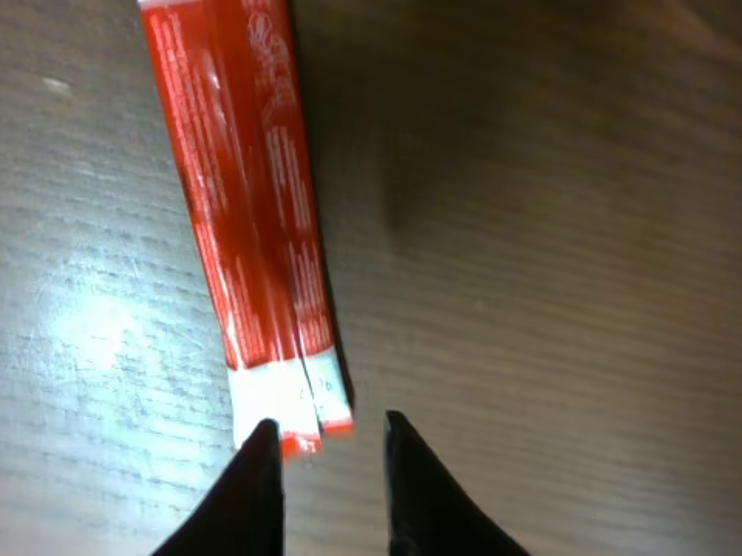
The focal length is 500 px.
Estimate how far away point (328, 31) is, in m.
0.113
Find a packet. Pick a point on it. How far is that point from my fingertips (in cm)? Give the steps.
Where the fingertips would meet: pixel (319, 460), depth ~ 9.5 cm
Packet: pixel (220, 39), depth ~ 10.3 cm
Forward = object depth - fingertip depth = 10.3 - 9.5 = 0.8 cm
Right of the fingertips ~ -2.0 cm
Down from the fingertips ~ -8.4 cm
Distance = sqrt(forward**2 + right**2 + down**2) = sqrt(0.8**2 + (-2.0)**2 + (-8.4)**2) = 8.7 cm
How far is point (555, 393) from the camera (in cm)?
15.5
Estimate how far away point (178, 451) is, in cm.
14.6
